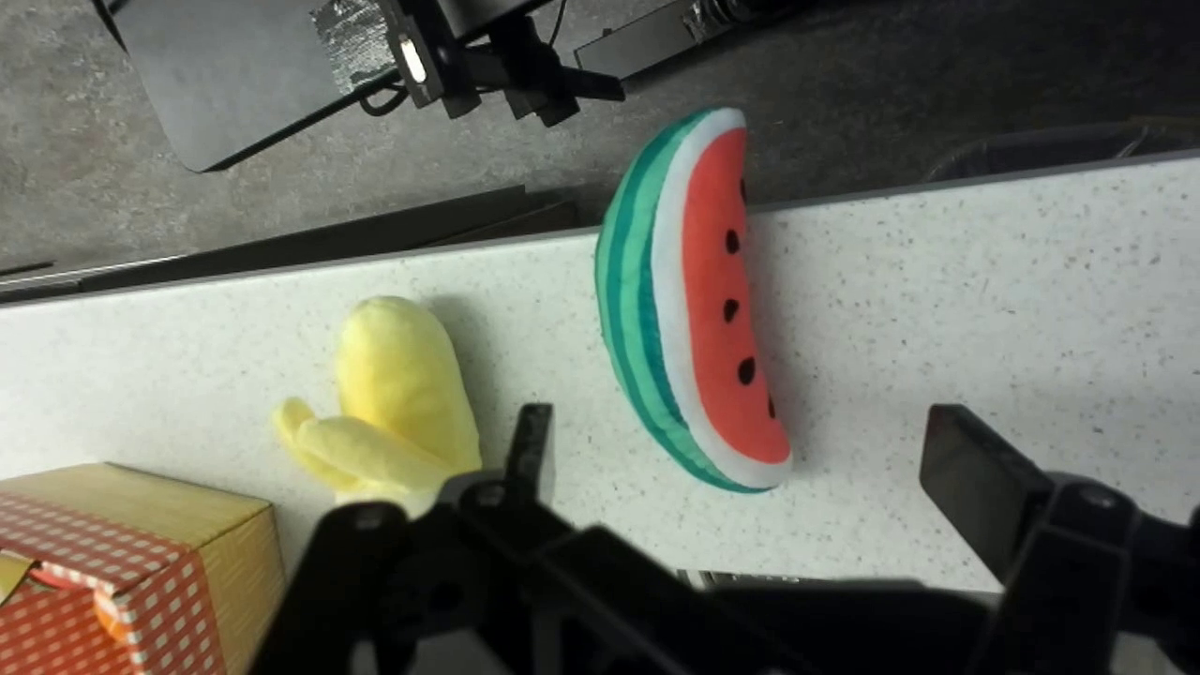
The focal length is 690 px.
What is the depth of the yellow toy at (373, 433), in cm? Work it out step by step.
True size ≈ 7.4 cm
Edge pixels: (325, 485), (454, 349)
Size in the image = √((454 - 325)² + (485 - 349)²) = 187 px
Distance from the camera = focal length × true size / size in the image = 690 × 7.4 / 187 = 27.3 cm
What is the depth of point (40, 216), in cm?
178.0
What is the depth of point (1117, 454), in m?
0.225
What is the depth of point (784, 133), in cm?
101.2
